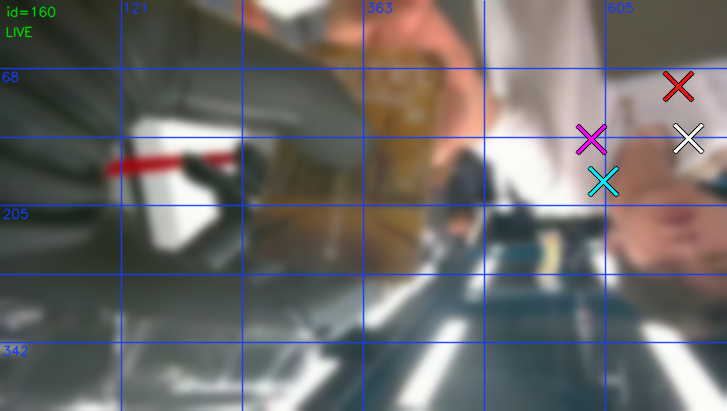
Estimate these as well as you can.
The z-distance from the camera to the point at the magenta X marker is 25.3 inches.
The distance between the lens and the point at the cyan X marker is 25.7 inches.
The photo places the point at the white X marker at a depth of 24.9 inches.
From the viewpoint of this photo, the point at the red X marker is 24.5 inches away.
